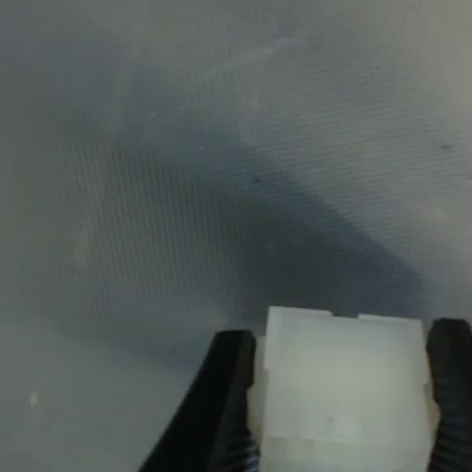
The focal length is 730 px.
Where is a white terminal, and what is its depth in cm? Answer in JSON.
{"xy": [341, 396], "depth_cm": 10.2}
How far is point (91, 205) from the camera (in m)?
0.116
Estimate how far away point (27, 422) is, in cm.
13.9
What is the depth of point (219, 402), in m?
0.093
